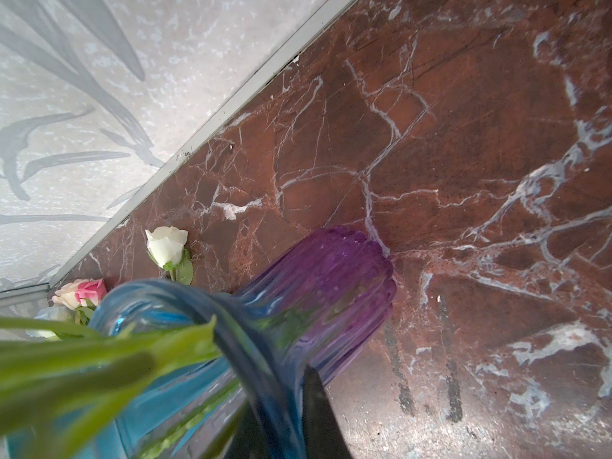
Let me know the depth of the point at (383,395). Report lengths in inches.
10.8
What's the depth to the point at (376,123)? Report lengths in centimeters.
26.2
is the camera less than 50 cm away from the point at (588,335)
yes
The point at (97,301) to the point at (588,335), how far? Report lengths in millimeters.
663
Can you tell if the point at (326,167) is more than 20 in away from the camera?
no
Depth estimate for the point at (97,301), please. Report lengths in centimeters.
46.2
